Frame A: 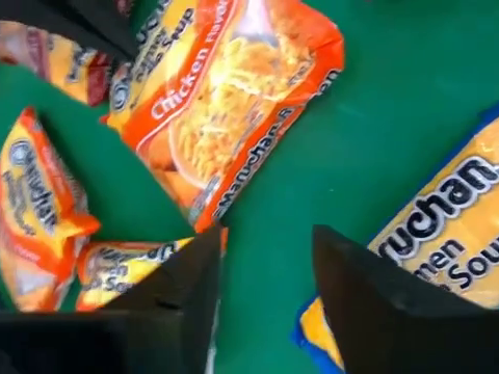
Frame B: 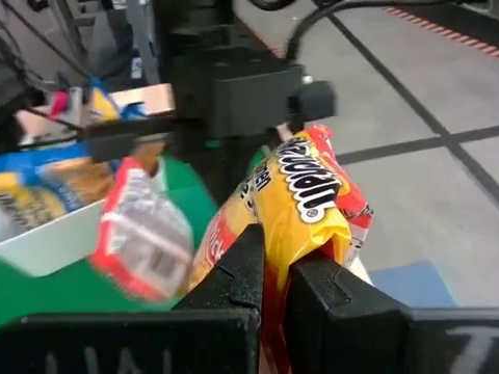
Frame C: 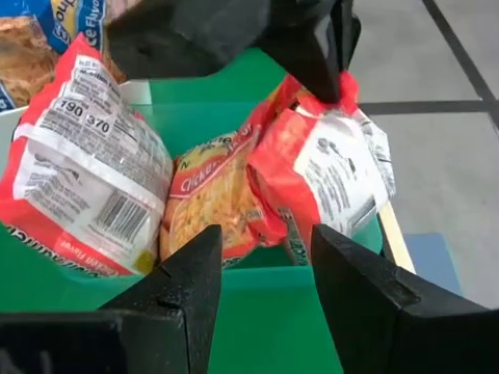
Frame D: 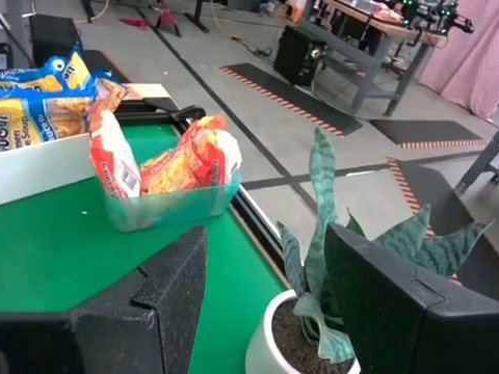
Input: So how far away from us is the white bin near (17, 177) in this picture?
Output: 0.408 meters
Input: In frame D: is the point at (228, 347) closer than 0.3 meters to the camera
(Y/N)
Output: N
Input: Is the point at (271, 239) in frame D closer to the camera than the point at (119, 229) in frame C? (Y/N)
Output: N
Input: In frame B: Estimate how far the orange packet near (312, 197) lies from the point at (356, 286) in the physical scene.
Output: 0.032 meters
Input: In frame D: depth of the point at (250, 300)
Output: 0.411 meters
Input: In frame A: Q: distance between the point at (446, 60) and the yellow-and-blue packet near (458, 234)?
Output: 0.079 meters
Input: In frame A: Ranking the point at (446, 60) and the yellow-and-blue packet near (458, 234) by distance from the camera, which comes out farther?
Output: The point at (446, 60)
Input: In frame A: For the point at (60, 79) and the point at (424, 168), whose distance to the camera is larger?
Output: The point at (60, 79)
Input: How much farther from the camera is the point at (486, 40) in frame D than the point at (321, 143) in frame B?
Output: 3.830 meters
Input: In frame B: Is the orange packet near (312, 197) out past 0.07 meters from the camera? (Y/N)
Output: Y
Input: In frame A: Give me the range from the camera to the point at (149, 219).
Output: 0.240 meters
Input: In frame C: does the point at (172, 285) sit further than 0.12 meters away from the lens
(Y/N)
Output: N
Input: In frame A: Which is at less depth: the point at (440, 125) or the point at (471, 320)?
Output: The point at (471, 320)
